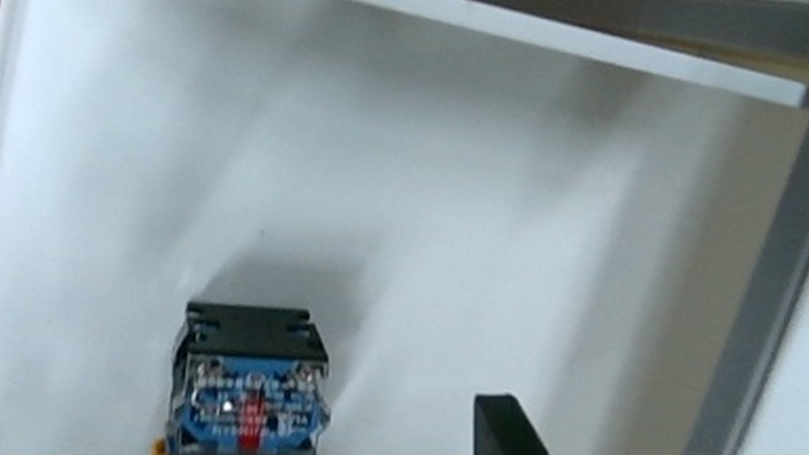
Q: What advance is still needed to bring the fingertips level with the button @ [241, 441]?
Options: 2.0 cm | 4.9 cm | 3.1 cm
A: 3.1 cm
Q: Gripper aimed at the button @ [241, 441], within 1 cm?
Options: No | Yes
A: No
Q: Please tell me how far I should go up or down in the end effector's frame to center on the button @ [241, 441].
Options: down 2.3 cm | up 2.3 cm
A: down 2.3 cm
